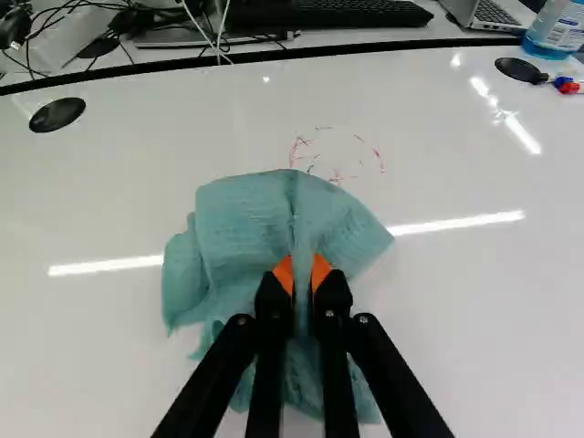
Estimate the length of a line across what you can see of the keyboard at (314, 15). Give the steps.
Real span ~ 42.6 cm
Edge pixels: (227, 15), (432, 15)
Span in pixels = 432 - 227 = 205 px
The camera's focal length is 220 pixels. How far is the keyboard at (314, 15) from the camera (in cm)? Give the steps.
Distance from the camera = focal length * real span / span in pixels = 220 * 42.6 / 205 = 45.7 cm
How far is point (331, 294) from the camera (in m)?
0.126
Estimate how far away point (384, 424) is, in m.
0.157
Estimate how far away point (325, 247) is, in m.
0.186
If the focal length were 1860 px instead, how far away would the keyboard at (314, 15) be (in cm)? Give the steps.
Distance from the camera = focal length * real span / span in pixels = 1860 * 42.6 / 205 = 386.5 cm
